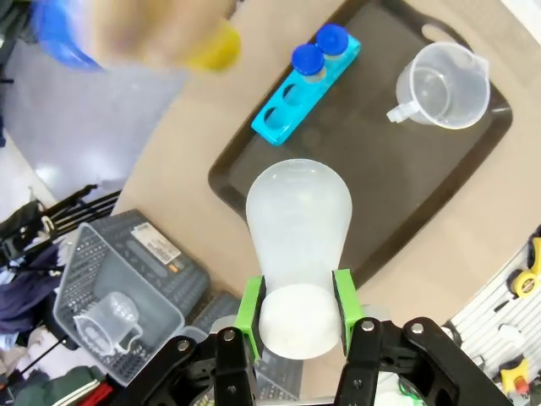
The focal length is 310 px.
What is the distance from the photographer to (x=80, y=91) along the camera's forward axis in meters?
1.519

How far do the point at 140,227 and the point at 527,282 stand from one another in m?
0.791

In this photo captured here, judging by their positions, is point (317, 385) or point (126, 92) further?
point (126, 92)

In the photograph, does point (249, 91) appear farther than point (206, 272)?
No

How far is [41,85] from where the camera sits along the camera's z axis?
158.4cm

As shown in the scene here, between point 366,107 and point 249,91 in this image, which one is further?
point 249,91

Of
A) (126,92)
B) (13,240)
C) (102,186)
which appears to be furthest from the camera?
(102,186)

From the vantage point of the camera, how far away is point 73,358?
6.693 ft

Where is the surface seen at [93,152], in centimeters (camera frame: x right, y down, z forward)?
(-107.3, -33.1, 160.4)

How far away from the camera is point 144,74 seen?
140.2 centimetres

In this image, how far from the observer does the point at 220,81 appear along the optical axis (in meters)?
0.432

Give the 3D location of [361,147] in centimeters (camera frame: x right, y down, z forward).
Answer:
(12.4, -8.4, 41.0)

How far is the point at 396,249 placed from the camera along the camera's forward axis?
0.416 meters

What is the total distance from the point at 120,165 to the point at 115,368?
131.6 cm

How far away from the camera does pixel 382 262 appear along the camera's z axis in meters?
0.425

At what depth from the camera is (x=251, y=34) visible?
0.403m

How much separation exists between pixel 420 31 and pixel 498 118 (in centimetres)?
16.8

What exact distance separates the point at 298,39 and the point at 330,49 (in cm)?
13.4

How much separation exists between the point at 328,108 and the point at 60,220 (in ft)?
3.714

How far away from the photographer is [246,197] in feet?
1.540

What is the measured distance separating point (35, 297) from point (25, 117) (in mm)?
1320

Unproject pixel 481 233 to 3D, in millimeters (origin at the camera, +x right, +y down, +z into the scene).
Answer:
(329, 39, 405)

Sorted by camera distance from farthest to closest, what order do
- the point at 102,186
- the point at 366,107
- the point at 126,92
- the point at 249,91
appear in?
the point at 102,186 → the point at 126,92 → the point at 249,91 → the point at 366,107
